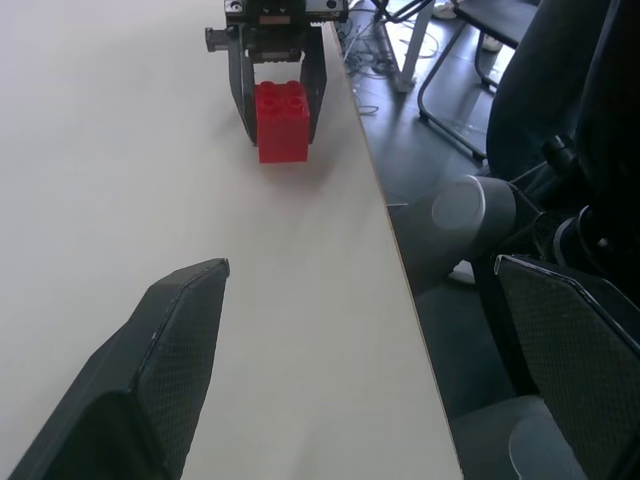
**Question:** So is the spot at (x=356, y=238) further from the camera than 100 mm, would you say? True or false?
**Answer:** true

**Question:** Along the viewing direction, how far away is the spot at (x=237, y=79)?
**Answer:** around 242 mm

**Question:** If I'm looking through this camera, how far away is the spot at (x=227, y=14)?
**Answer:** around 232 mm

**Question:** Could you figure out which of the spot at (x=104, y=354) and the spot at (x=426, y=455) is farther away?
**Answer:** the spot at (x=426, y=455)

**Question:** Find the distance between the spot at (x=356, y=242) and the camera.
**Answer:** around 225 mm

